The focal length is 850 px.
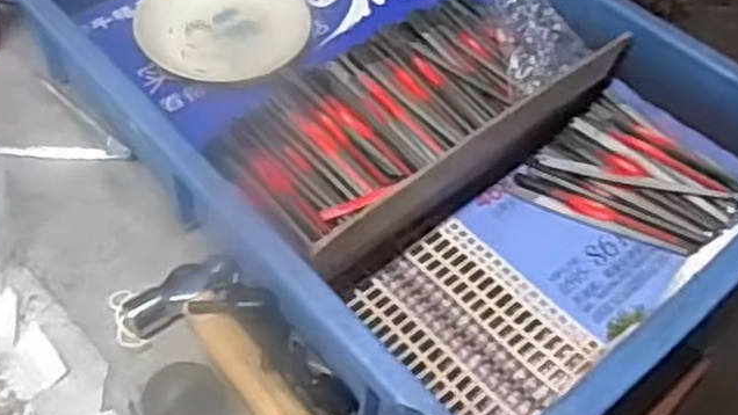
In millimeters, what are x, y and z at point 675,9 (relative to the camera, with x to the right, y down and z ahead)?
(626, -414, 1814)

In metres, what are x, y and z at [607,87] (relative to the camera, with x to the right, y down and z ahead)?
(0.146, -0.077, 0.548)

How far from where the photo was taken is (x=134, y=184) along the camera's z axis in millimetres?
498

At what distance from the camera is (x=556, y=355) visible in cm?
45.8

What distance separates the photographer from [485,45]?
56.9 centimetres

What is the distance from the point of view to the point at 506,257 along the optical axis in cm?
50.2

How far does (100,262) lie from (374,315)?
0.505 feet

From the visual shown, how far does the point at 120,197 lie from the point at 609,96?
308mm

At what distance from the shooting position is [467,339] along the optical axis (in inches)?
18.07

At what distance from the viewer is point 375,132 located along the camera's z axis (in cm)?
50.7

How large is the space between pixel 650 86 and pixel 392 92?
153 millimetres

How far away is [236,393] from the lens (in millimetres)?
414

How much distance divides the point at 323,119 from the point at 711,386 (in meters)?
1.123

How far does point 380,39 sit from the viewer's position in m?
0.555

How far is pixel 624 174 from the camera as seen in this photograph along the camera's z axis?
0.530m

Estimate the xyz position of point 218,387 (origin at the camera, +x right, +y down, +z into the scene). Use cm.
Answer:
(-7.3, 8.6, 41.3)

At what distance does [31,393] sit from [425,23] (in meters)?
0.336

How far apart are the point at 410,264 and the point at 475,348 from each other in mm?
58
